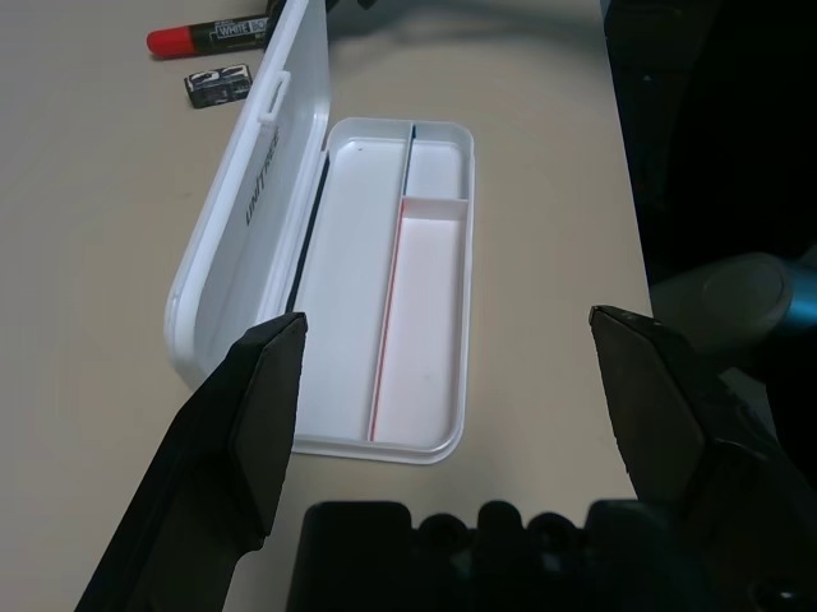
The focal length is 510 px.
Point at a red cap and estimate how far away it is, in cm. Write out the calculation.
Pixel: (169, 43)
Edges: (149, 47), (191, 39)
Span in the image = √((191 − 149)² + (47 − 39)²) = 43 px
Physical span ≈ 3.0 cm
Depth = focal length × physical span ÷ span in the image = 510 × 3.0 ÷ 43 = 35.6 cm
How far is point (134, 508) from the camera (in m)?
0.068
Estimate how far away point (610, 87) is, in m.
0.349
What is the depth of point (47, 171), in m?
0.296
